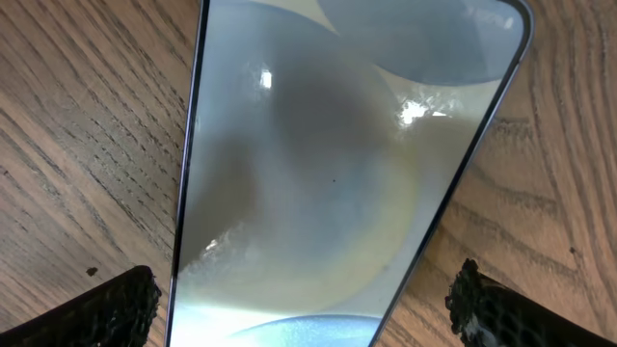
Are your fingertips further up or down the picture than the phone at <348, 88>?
Down
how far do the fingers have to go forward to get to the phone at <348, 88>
Approx. 0.009 m
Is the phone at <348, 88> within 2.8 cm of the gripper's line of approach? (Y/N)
N
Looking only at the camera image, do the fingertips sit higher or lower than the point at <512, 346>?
Higher
